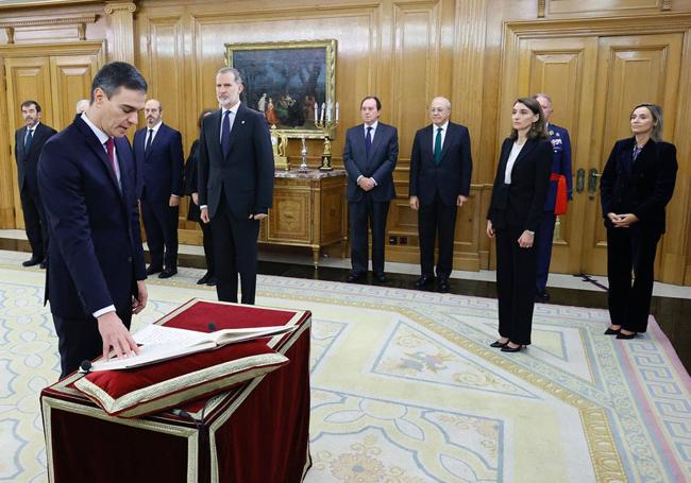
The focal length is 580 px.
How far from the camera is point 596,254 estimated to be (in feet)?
19.5

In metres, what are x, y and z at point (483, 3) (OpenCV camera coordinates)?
(1.38, -2.39, 5.77)

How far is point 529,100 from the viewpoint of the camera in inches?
137

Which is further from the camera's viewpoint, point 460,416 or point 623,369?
point 623,369

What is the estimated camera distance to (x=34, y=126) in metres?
5.87

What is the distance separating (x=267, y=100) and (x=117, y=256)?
5019 millimetres

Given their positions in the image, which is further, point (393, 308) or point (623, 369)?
point (393, 308)

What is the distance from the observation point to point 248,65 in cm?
670

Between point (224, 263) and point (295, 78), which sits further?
point (295, 78)

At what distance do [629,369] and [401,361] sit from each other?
4.60ft

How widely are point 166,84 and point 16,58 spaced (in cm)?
244

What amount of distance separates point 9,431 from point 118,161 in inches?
62.7

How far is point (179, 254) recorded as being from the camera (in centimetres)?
678

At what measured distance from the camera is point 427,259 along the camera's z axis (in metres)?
5.58

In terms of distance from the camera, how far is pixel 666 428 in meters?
2.85

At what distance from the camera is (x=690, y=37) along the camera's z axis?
533 cm

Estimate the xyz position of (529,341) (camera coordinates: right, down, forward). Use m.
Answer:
(1.20, 0.65, 3.73)

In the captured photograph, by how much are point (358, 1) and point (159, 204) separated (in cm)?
303

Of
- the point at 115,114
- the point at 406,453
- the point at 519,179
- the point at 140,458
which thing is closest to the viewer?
the point at 140,458

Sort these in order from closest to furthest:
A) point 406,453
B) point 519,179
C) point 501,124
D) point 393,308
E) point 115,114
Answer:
point 115,114, point 406,453, point 519,179, point 393,308, point 501,124

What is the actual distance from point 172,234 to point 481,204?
10.5ft

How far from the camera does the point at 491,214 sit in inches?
149

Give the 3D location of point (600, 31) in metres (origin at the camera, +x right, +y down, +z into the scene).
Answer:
(2.46, -2.03, 5.55)
